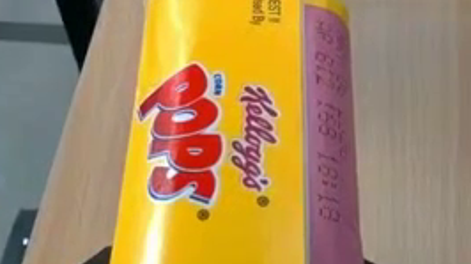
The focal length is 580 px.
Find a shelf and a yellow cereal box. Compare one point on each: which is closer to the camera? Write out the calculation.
Shelf: pixel (459, 153), depth ~ 21.5 cm
Yellow cereal box: pixel (229, 188), depth ~ 8.3 cm
Depths: 8.3 < 21.5
Closer to the camera: yellow cereal box
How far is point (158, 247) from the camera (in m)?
0.08
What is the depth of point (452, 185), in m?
0.21
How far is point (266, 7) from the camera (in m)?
0.10
